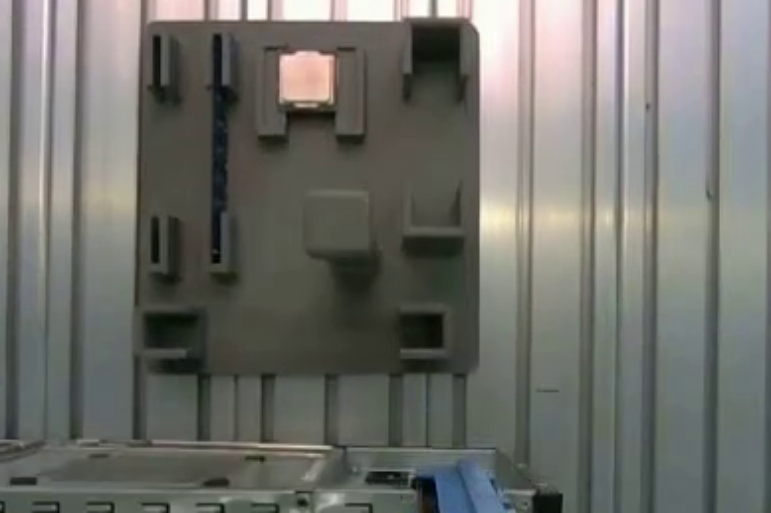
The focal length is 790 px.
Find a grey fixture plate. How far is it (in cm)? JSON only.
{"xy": [324, 254], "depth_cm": 34.8}
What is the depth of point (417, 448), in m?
0.490
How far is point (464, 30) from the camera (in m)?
0.482
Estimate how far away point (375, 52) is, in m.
0.484
